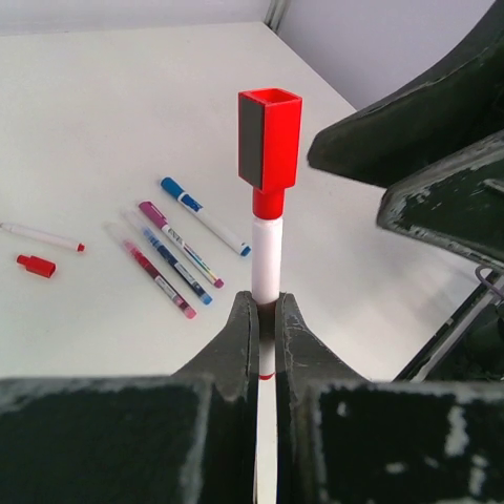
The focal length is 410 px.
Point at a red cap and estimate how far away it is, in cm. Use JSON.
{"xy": [34, 265], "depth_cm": 39.9}
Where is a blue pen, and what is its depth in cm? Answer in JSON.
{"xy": [132, 217], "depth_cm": 48.1}
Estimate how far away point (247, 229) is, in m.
0.534
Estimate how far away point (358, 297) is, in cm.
53.6
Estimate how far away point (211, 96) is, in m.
0.671
